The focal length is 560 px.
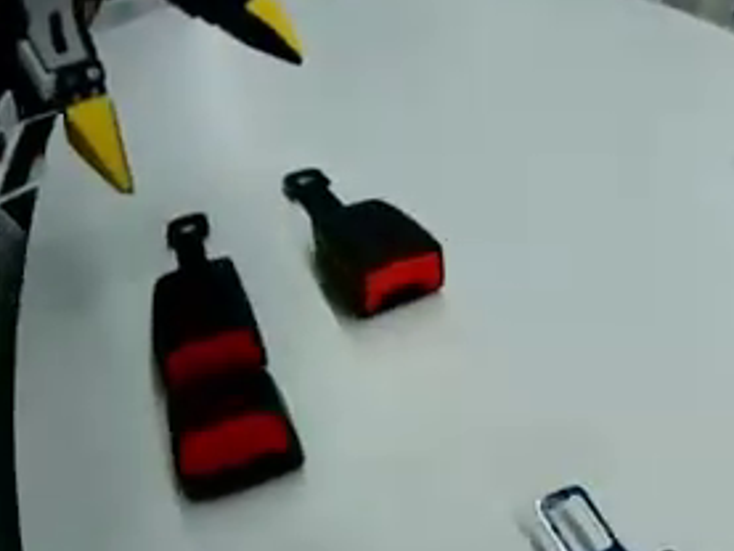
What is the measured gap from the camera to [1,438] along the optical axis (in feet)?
0.837

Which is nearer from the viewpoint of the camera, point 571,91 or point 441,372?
point 441,372

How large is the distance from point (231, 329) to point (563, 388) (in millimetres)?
153

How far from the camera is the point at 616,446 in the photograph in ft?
0.709

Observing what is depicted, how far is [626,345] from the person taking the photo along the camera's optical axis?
261 mm

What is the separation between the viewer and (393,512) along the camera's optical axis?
7.95 inches

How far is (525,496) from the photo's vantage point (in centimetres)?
20.2

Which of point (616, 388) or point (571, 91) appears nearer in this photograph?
point (616, 388)

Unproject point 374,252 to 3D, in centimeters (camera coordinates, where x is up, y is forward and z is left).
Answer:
(1.1, 27.5, -0.4)

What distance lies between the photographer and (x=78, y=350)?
0.280m

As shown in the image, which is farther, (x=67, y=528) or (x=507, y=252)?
(x=507, y=252)

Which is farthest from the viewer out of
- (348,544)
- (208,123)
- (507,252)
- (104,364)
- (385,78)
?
(385,78)

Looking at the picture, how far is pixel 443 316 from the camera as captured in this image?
0.929 feet

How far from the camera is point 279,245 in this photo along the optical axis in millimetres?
339

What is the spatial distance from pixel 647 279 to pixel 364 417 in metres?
0.188

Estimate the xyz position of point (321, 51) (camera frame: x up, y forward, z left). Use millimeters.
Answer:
(276, 654, 63)

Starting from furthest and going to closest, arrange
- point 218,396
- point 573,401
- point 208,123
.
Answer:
point 208,123 > point 573,401 > point 218,396

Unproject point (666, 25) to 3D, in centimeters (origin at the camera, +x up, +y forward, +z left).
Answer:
(50.0, 88.5, -54.4)

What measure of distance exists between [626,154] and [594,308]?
0.682ft

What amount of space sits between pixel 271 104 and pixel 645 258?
0.369 m

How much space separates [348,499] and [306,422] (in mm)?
42

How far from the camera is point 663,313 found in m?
0.278

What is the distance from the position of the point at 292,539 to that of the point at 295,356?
0.094m
